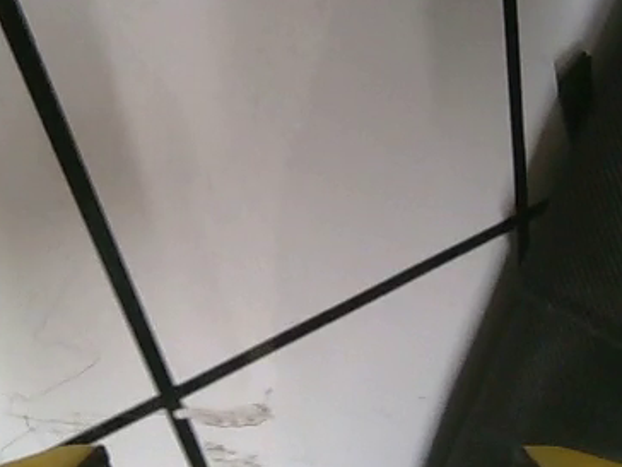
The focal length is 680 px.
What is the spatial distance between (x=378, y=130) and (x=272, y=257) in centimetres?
3.5

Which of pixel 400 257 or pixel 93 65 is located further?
pixel 400 257

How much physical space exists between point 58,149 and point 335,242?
63 mm

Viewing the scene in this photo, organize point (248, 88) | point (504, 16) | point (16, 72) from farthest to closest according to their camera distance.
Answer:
1. point (504, 16)
2. point (248, 88)
3. point (16, 72)

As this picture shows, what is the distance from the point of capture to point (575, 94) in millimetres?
169

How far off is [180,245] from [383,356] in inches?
2.60

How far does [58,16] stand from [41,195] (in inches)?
1.21

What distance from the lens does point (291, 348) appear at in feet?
0.52

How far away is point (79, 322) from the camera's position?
129mm

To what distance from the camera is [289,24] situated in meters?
0.13

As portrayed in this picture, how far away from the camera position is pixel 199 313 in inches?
5.58

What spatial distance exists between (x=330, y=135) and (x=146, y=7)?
46mm

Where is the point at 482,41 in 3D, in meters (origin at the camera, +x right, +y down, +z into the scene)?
(0.038, -0.042, 0.150)

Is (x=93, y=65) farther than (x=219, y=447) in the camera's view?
No

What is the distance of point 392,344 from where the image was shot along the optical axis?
0.566 ft

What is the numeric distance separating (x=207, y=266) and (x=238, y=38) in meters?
0.05

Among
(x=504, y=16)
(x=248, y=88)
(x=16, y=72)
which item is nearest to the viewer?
(x=16, y=72)

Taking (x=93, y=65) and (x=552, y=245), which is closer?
(x=93, y=65)

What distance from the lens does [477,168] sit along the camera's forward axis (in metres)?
0.16

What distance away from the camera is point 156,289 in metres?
0.14

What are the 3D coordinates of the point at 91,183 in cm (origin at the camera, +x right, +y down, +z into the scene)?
(-3.9, -0.9, 12.1)

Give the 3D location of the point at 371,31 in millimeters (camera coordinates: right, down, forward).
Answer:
(12, -41, 136)

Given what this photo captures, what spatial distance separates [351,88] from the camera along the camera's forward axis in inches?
5.46
